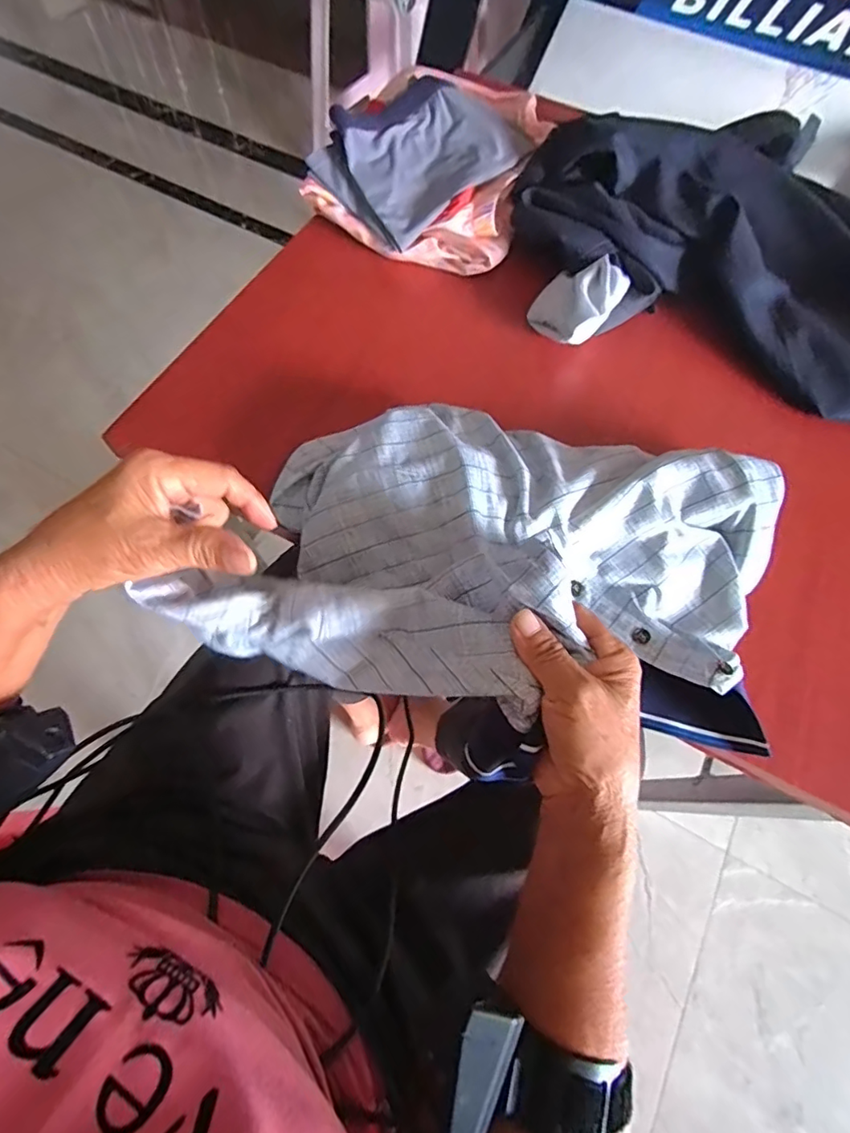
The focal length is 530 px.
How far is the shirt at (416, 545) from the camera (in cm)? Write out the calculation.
Opposite edges: (124, 586), (732, 686)
Real size: about 41.6 cm
Size in the image = sqrt((732 - 124)^2 + (686 - 586)^2) = 616 px
Distance = focal length * real size / size in the image = 530 * 41.6 / 616 = 35.8 cm
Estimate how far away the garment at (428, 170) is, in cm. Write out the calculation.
Opposite edges: (341, 206), (483, 99)
Real size: about 18.3 cm
Size in the image = sqrt((483 - 341)^2 + (206 - 99)^2) = 178 px
Distance = focal length * real size / size in the image = 530 * 18.3 / 178 = 54.5 cm
